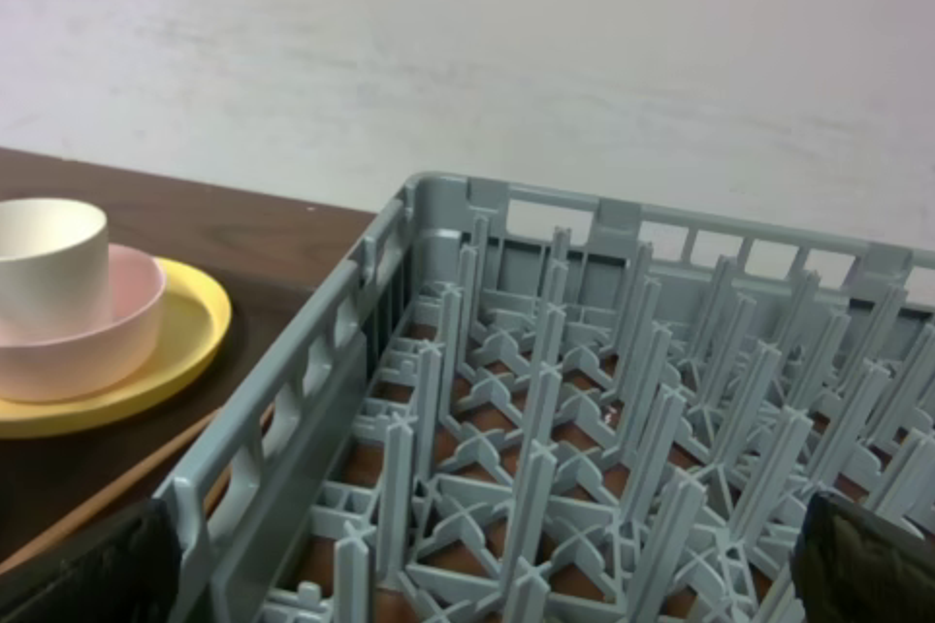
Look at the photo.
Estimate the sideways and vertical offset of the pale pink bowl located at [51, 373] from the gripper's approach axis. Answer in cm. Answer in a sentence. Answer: It's 22.1 cm to the left and 8.8 cm down in the gripper's frame.
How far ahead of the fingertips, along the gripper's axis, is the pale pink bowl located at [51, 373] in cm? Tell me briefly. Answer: Estimated 20.9 cm.
